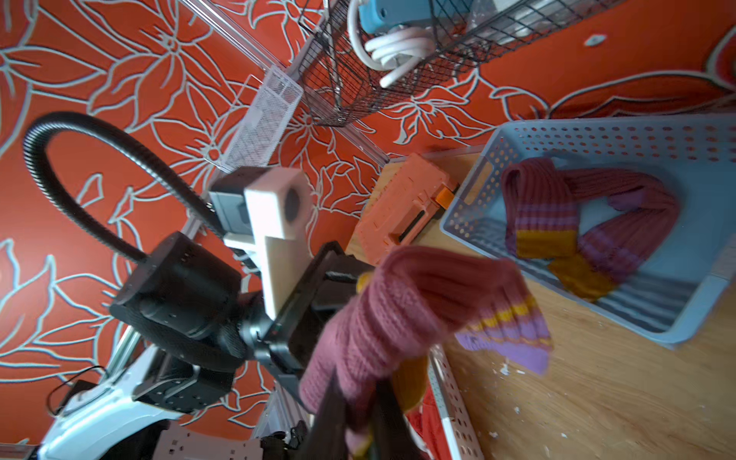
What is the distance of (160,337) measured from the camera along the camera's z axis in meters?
0.184

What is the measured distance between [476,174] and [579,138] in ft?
0.470

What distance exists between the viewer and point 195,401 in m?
0.237

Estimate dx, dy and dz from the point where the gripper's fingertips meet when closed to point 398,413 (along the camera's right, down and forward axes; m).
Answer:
(0.010, -0.005, -0.028)

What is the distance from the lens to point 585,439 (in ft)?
0.916

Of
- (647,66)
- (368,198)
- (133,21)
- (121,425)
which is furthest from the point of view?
(368,198)

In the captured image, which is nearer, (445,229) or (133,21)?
(445,229)

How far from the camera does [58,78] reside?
53.0cm

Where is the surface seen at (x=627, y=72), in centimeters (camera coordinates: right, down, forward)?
(35.6, -18.8, 34.2)

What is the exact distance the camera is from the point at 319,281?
0.183 meters

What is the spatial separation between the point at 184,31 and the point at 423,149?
0.671 m

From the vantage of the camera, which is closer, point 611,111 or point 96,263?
point 611,111

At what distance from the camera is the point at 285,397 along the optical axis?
765 millimetres

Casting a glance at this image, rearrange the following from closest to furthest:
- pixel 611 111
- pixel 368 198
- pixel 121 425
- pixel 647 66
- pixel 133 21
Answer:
pixel 121 425 → pixel 647 66 → pixel 611 111 → pixel 133 21 → pixel 368 198

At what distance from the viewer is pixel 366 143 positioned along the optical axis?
885 mm

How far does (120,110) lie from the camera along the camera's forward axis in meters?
0.584

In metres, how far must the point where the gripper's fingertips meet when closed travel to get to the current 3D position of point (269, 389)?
0.914

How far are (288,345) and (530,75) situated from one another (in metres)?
0.501

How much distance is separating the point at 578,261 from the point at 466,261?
0.348 meters

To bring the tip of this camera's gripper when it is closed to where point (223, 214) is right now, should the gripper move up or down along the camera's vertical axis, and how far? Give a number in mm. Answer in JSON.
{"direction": "up", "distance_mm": 56}

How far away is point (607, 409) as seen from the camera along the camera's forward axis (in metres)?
0.277

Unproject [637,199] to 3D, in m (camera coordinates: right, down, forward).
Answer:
(0.333, -0.028, 0.308)

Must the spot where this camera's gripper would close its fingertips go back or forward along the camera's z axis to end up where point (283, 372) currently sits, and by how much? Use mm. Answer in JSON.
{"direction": "forward", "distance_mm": 64}

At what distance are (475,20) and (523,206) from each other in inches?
10.61

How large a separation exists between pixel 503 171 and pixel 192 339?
20.12 inches

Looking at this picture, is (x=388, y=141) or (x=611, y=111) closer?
(x=611, y=111)

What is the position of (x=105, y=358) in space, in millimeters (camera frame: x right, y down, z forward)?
(-612, 302, 618)
